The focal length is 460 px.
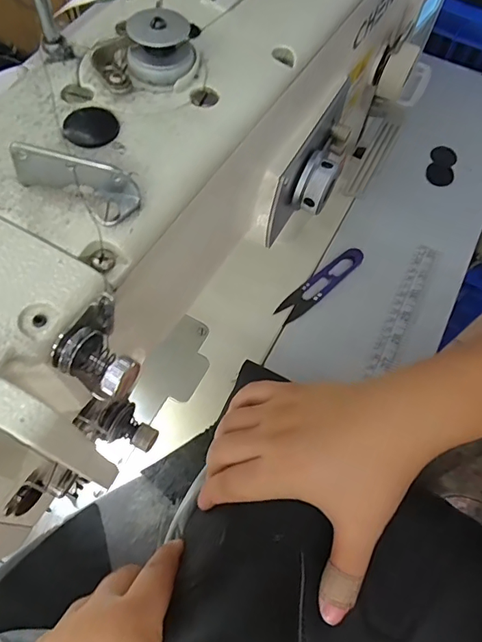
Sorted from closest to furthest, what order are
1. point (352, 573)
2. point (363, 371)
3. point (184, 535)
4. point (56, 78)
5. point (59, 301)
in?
point (59, 301) → point (56, 78) → point (352, 573) → point (184, 535) → point (363, 371)

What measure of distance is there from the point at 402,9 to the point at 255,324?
0.266 m

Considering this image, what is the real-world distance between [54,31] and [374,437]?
0.807 ft

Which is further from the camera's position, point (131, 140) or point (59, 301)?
point (131, 140)

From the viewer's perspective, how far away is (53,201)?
0.165 meters

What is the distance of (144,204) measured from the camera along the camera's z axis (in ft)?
0.550

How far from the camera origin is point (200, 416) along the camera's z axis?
14.38 inches

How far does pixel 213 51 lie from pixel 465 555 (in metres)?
0.301

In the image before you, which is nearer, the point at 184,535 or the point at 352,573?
the point at 352,573

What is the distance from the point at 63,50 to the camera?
0.197m

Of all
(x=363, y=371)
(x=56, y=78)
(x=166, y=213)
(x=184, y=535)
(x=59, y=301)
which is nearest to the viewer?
(x=59, y=301)

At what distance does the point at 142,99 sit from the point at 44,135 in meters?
0.042

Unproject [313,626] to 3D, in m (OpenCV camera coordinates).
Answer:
(0.041, 0.171, 0.260)

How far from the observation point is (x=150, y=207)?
0.551 ft

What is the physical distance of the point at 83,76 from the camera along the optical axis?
0.194 metres

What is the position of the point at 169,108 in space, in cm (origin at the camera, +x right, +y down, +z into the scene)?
(-2.9, -8.6, 18.9)

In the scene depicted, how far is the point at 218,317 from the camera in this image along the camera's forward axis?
0.399 m

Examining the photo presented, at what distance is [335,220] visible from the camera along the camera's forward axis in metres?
0.473

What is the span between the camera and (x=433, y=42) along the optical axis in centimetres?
57.8

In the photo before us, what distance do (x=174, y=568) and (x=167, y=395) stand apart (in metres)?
0.133

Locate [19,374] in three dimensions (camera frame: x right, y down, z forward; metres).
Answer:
(-0.068, 0.017, 0.143)

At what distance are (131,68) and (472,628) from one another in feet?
1.083

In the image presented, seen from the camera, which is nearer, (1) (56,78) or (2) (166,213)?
(2) (166,213)
